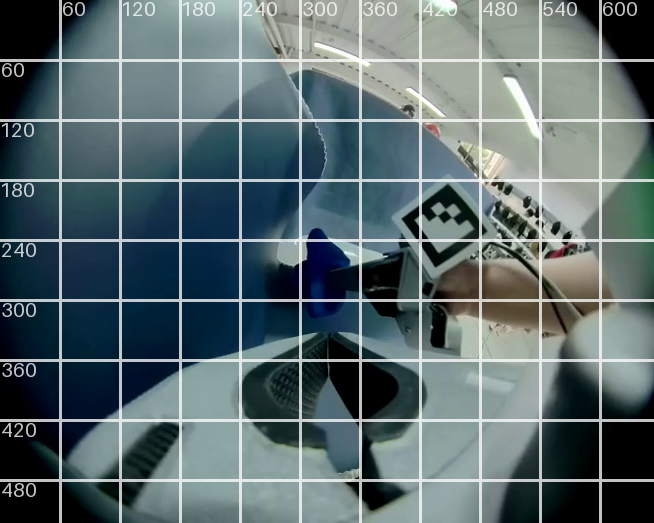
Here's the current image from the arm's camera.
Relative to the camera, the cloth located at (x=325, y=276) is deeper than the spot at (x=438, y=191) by 109 millimeters.
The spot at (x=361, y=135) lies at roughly 219 millimeters from the camera.
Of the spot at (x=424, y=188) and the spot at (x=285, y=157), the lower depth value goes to the spot at (x=285, y=157).
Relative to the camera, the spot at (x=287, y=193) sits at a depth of 197 millimeters.
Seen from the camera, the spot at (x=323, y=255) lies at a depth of 224 millimeters.
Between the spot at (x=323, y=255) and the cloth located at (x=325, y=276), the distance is 30 millimeters.
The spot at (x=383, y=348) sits 79 millimeters from the camera.
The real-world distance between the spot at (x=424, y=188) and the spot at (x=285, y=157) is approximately 298 millimeters.
